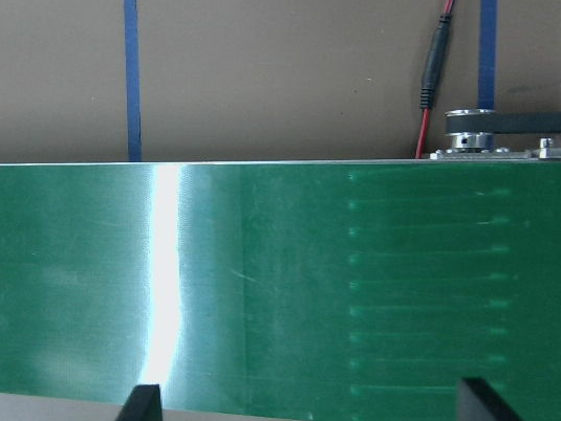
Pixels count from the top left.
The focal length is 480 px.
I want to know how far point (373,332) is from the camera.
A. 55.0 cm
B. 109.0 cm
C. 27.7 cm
C. 27.7 cm
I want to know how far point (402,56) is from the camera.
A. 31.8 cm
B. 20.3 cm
A. 31.8 cm
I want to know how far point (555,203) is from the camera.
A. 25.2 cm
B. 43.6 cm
A. 25.2 cm
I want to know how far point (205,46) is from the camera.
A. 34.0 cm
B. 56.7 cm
A. 34.0 cm
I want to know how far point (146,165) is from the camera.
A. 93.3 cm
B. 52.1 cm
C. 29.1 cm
C. 29.1 cm
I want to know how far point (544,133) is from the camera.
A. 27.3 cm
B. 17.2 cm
A. 27.3 cm
